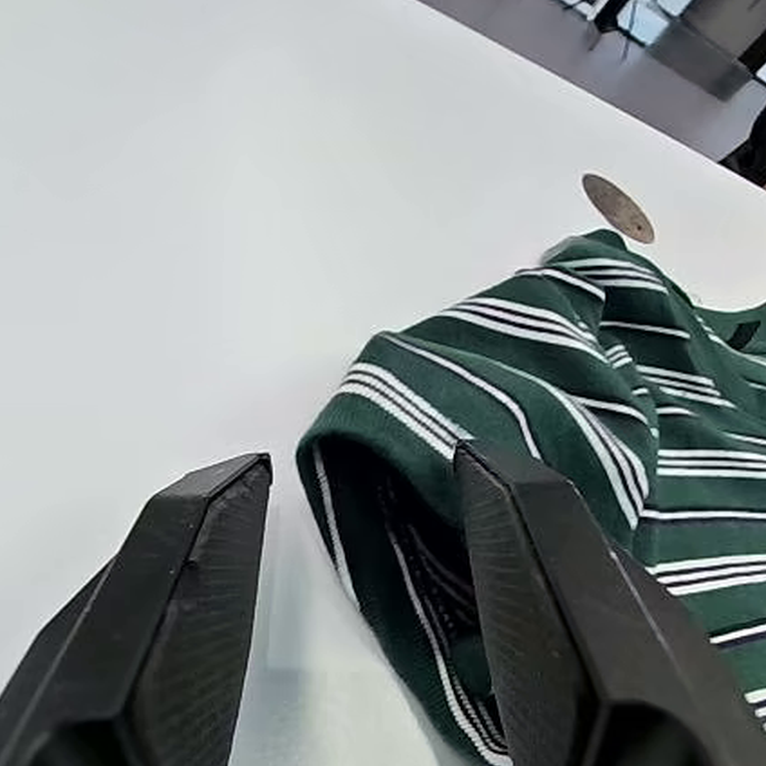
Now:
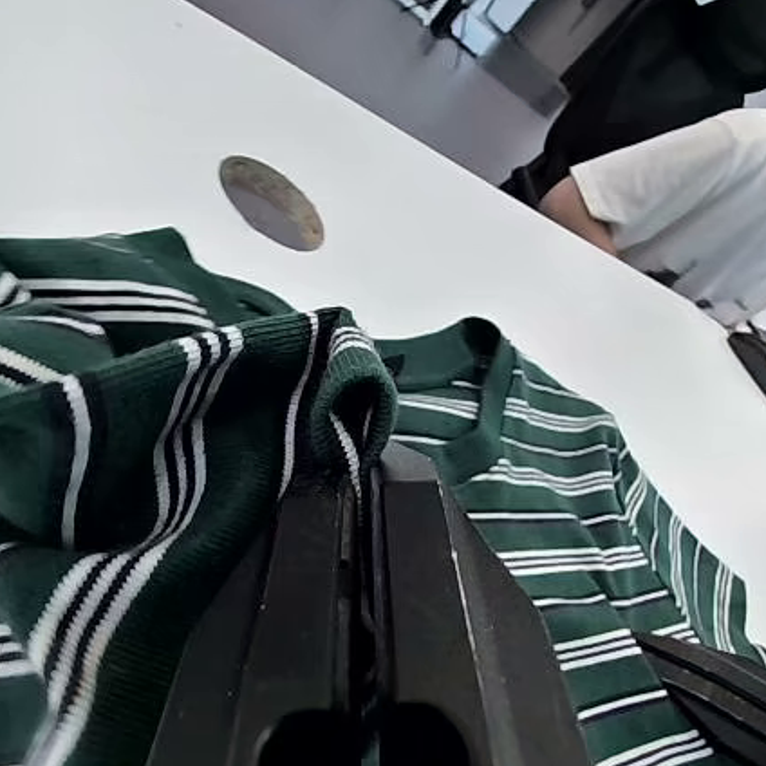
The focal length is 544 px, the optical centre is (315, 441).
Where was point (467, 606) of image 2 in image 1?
on the gripper
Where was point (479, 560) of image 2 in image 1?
on the gripper
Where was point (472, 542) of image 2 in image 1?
on the gripper
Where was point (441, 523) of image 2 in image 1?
on the gripper
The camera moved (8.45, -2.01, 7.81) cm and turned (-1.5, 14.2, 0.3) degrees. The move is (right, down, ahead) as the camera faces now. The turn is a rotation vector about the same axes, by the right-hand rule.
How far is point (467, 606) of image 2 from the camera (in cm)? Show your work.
Match in image 1: it moves with the camera, so can't triangulate
Estimated depth ≈ 6.1 cm
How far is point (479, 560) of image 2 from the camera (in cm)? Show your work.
Match in image 1: it moves with the camera, so can't triangulate
Estimated depth ≈ 6.6 cm
